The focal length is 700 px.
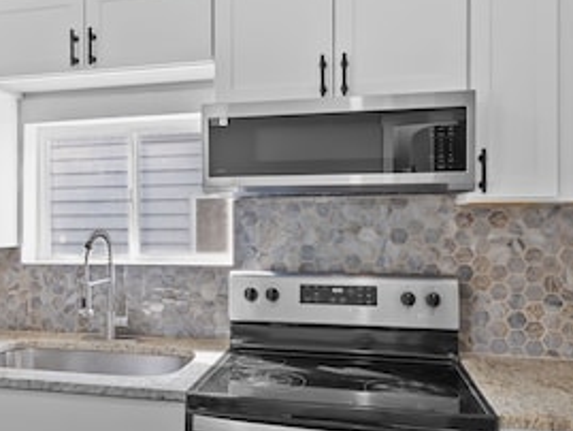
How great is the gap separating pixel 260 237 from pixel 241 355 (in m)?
0.44

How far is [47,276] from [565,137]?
6.40 feet

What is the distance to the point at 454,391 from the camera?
2.00 m

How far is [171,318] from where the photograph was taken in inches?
105

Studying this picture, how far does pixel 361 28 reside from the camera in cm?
221

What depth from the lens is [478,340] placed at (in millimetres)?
2456

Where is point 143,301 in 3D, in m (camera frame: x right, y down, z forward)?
(-0.57, 0.34, 2.69)

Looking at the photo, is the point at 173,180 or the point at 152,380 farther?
the point at 173,180

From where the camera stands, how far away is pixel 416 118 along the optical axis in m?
2.09

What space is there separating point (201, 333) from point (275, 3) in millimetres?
1240

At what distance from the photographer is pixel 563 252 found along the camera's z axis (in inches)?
95.2

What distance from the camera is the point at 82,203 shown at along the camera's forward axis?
2820mm

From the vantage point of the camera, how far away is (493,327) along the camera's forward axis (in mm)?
2449

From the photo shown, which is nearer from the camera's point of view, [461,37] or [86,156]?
[461,37]

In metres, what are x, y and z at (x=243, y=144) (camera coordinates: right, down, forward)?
(-0.14, -0.22, 2.16)

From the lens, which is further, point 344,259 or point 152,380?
point 344,259

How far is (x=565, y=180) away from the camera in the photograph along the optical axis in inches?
83.8

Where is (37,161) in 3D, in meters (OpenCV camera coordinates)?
(-1.06, -0.23, 2.83)

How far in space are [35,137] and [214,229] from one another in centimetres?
87

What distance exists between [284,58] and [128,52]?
0.55m

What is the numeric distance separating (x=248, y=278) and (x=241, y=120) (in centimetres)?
59
